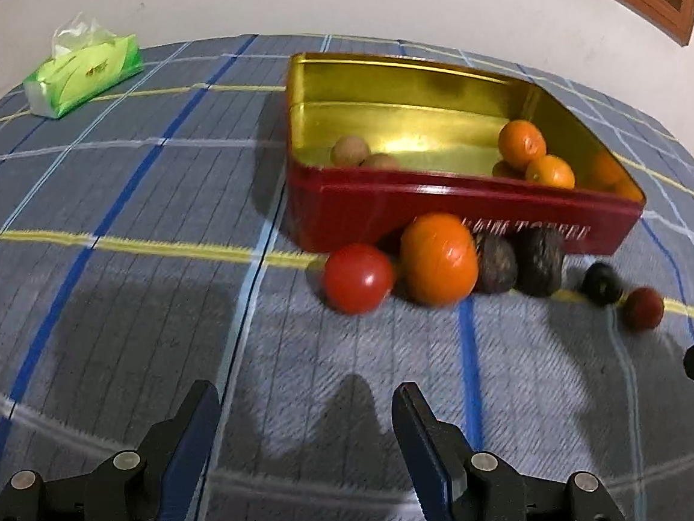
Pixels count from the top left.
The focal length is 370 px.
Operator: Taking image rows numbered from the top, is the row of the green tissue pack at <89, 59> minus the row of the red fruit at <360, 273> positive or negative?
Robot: negative
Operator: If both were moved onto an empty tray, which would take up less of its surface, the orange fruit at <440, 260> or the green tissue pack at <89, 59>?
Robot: the orange fruit
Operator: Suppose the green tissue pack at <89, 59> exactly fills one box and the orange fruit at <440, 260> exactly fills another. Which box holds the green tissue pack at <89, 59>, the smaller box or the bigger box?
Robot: the bigger box
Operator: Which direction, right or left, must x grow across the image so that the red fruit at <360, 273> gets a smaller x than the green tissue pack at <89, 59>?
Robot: left
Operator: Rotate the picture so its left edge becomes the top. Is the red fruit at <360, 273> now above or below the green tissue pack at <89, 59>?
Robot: below
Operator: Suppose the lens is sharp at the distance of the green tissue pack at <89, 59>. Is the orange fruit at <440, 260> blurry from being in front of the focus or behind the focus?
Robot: in front of the focus
